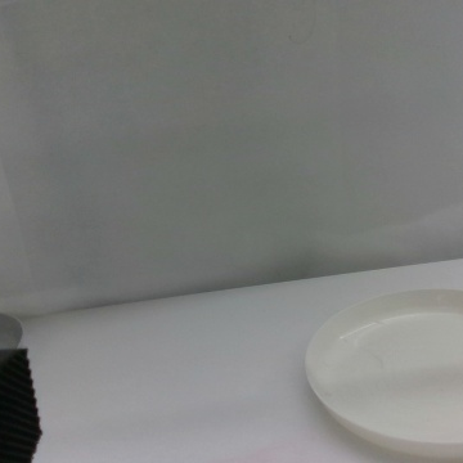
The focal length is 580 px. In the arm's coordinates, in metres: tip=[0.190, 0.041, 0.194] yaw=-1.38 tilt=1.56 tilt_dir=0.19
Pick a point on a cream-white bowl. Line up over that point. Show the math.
Cream-white bowl: pixel (430, 367)
Going straight down, the gripper lands: below the picture
Error right in the picture ≈ 0.101 m
Error up in the picture ≈ 0.267 m
Picture right, in the arm's axes = (cos(yaw), sin(yaw)) = (cos(-1.38), sin(-1.38)) = (0.190, -0.982)
Picture up, in the arm's axes = (-sin(yaw), cos(yaw)) = (0.982, 0.190)
Move = error right * picture right + error up * picture up = 0.101 * (0.190, -0.982) + 0.267 * (0.982, 0.190) = (0.281, -0.048) m
Goal = tip + move = (0.190, 0.041) + (0.281, -0.048) = (0.471, -0.007) m
Length of the move = sqrt(0.281^2 + (-0.048)^2) = 0.285 m
Lined up already (within 0.02 m)? 0.285 >= 0.02, so no
